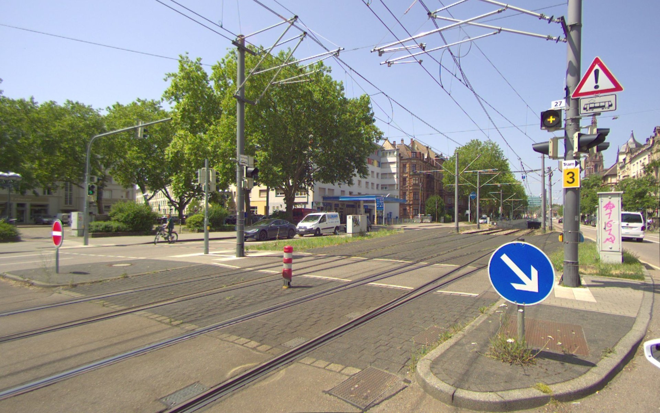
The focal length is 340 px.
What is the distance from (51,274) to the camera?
7.53 metres

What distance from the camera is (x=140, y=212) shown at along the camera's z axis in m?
25.2

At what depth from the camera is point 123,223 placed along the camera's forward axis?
2385 centimetres

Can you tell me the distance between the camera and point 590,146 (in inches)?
271

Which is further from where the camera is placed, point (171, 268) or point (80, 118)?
point (80, 118)

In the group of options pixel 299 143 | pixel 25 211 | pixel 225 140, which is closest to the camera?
pixel 225 140

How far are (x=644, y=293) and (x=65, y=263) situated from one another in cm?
1325

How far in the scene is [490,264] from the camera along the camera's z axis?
3.49 meters

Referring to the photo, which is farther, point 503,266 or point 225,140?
point 225,140

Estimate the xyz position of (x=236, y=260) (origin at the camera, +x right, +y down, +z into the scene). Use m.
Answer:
(-2.85, 1.48, 10.05)

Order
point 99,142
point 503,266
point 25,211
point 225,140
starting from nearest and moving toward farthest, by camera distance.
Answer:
point 503,266, point 225,140, point 99,142, point 25,211

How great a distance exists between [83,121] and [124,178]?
70.8ft

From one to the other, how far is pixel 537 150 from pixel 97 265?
11127 mm

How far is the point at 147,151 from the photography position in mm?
54471

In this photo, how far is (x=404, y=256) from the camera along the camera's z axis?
11468mm

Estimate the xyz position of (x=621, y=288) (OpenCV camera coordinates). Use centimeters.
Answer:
(589, 155, 690)

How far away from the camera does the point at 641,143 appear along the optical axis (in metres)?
75.3

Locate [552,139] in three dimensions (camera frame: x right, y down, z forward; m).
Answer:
(4.75, -1.45, 7.31)

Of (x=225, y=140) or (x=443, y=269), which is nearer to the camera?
(x=443, y=269)

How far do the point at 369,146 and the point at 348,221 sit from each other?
20038mm

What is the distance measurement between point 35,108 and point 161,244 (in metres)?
40.6

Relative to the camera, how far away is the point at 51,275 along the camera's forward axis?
7.41 m

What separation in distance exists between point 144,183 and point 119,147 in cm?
731
